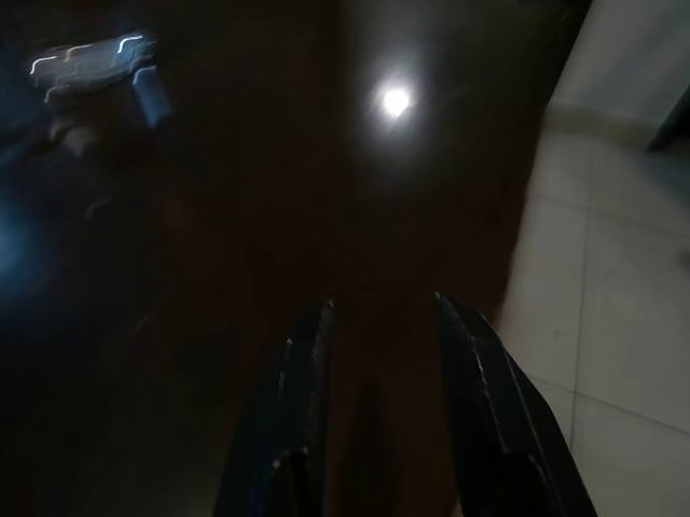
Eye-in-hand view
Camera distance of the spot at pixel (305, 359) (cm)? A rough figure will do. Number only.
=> 8
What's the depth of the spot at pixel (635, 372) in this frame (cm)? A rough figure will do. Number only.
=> 90
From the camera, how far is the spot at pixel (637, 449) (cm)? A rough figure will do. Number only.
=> 82
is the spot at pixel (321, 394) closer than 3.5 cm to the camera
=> nope
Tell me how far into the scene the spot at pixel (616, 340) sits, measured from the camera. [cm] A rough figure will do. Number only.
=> 94
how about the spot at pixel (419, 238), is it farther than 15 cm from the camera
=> yep
